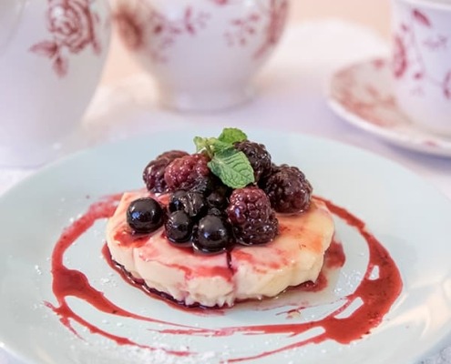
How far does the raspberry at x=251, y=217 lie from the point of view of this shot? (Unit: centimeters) 43cm
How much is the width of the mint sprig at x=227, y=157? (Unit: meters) 0.02m
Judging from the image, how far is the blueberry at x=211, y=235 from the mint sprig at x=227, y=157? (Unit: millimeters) 35mm
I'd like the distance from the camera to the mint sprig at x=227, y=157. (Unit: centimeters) 45cm
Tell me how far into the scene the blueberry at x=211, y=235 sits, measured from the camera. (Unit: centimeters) 43cm
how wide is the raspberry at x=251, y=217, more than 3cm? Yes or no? no
